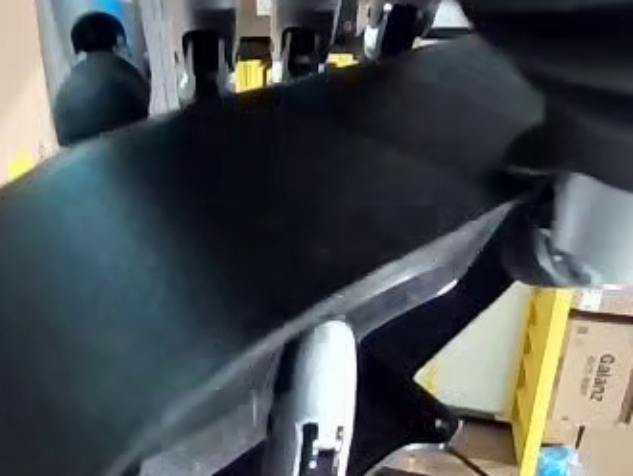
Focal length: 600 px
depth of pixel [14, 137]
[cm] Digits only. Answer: 41.8
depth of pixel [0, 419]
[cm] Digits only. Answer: 11.0
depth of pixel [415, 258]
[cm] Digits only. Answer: 14.1
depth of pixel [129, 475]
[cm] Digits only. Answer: 10.5
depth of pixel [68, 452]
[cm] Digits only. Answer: 10.5
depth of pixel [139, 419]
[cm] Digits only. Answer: 10.6
